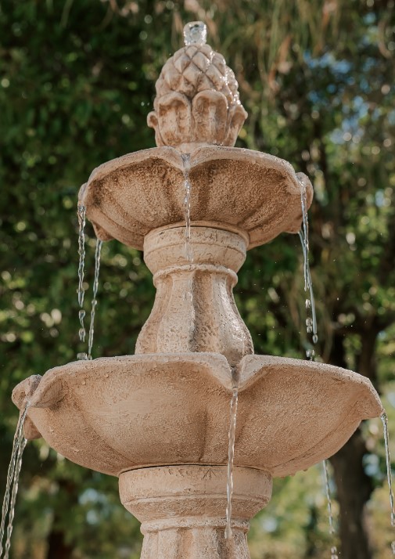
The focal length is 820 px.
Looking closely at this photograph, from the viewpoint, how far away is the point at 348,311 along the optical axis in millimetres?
8195

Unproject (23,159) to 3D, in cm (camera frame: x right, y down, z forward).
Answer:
(-163, -113, 773)

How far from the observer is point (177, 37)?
22.7 ft

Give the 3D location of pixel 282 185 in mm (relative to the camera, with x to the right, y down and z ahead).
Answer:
(378, -418, 3645)

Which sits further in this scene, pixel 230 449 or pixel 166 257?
pixel 166 257

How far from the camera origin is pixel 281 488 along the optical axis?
43.3ft

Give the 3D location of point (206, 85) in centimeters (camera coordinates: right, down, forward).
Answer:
(4, -91, 388)

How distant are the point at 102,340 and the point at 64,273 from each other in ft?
2.31

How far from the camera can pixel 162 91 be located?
13.0 ft

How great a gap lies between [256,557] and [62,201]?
16.3 metres

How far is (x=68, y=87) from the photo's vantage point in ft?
23.7

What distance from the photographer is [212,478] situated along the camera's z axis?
3254mm

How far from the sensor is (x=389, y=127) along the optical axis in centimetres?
767

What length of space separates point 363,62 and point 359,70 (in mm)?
208

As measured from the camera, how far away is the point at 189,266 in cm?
367

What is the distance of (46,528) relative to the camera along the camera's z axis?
62.1 ft

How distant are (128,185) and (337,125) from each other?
4.99m

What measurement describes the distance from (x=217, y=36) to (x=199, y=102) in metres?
3.23

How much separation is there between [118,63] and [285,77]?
1.62 m

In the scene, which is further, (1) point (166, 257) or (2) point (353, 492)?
(2) point (353, 492)

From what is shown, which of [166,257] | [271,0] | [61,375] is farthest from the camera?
[271,0]

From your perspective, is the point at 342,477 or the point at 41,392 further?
the point at 342,477

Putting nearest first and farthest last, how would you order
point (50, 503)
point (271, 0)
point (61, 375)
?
point (61, 375) → point (271, 0) → point (50, 503)
